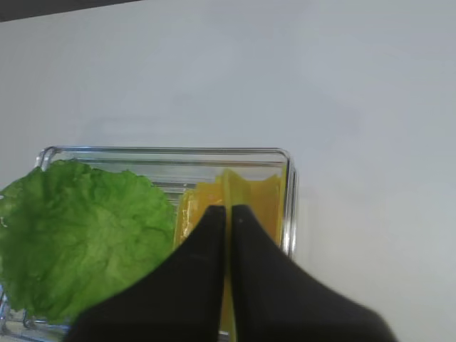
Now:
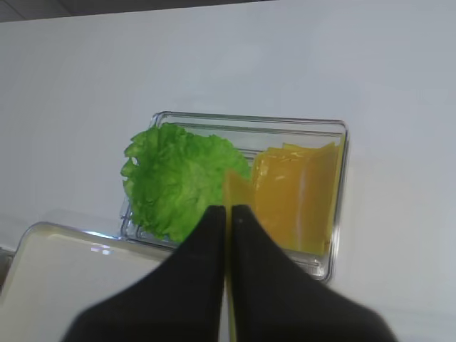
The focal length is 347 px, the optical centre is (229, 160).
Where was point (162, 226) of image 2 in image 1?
[58, 307]
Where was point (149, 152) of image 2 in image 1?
[29, 207]
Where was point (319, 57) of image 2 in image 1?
[260, 57]
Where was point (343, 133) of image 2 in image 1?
[283, 162]
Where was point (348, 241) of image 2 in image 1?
hidden
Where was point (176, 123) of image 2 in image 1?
[73, 159]
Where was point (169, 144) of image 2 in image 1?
[65, 189]
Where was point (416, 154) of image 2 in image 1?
[387, 176]
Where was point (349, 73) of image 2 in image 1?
[297, 75]
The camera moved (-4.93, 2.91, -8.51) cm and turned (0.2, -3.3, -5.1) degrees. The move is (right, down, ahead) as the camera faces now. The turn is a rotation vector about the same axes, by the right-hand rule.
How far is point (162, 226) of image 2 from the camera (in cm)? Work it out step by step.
In image 1: (58, 307)
Lens distortion: small
Corrected for the turn = (58, 307) rotated by (-0.2, 3.3, 5.1) degrees = (70, 290)
Shift in x = 70 - 162 = -92 px
Pixels from centre = 70 - 229 = -159 px
Depth = (focal length * move right - pixels from centre * move ahead) / shift = (347 * (-4.93) - (-159) * (-8.51)) / (-92) = (-1710.71 - 1353.09) / (-92) = -3063.8 / (-92) = 33.3 cm
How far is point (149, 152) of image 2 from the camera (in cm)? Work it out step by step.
In image 1: (29, 207)
Lens distortion: small
Corrected for the turn = (29, 207) rotated by (-0.2, 3.3, 5.1) degrees = (51, 190)
Shift in x = 51 - 149 = -98 px
Pixels from centre = 51 - 229 = -178 px
Depth = (focal length * move right - pixels from centre * move ahead) / shift = (347 * (-4.93) - (-178) * (-8.51)) / (-98) = (-1710.71 - 1514.78) / (-98) = -3225.49 / (-98) = 32.9 cm
